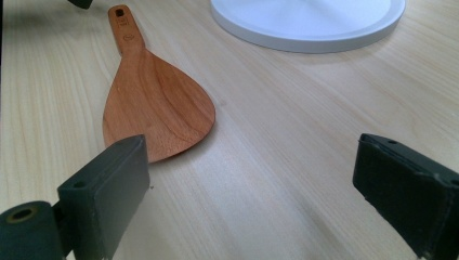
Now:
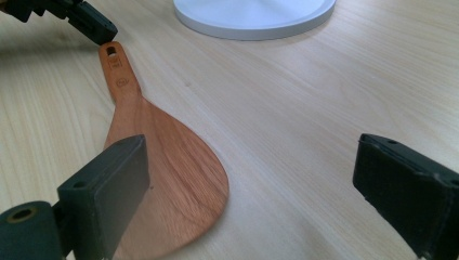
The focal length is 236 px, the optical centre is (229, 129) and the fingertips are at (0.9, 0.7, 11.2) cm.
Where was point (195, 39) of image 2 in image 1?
[233, 46]
